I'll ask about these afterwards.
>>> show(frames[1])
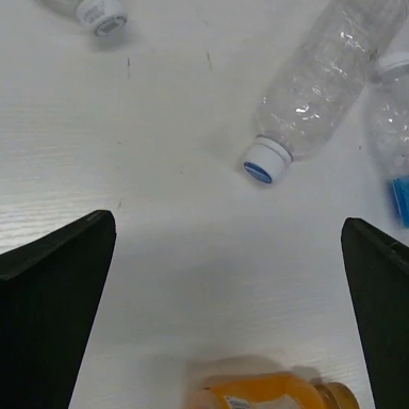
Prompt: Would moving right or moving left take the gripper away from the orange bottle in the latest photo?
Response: left

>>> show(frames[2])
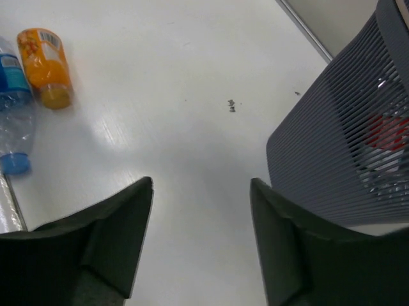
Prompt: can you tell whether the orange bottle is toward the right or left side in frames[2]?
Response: left

